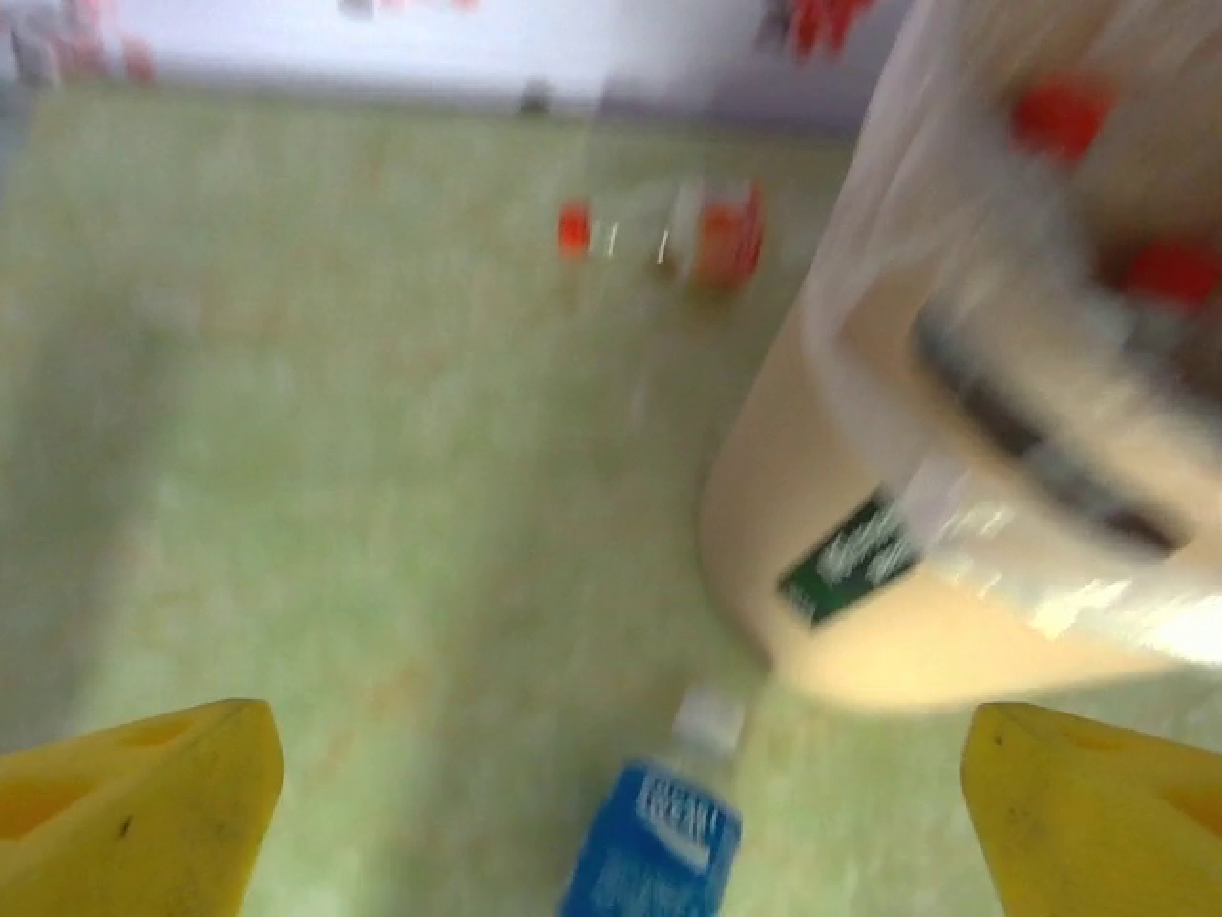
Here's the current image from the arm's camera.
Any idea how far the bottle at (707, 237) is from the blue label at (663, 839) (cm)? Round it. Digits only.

34

